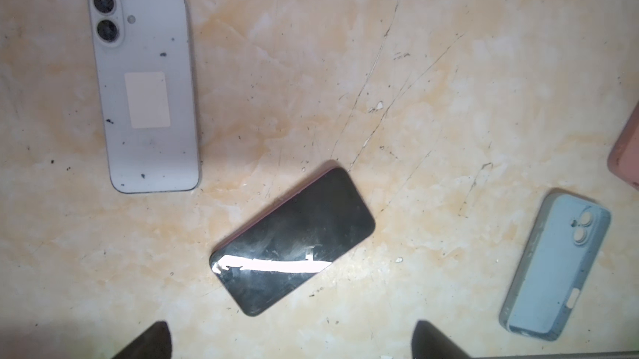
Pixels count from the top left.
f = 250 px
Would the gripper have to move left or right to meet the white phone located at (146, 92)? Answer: Left.
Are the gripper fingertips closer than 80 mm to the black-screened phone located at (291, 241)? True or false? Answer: False.
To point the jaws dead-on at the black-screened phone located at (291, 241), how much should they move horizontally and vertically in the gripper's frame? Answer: Right: 3 mm, down: 47 mm.
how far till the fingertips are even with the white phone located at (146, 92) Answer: 149 mm.
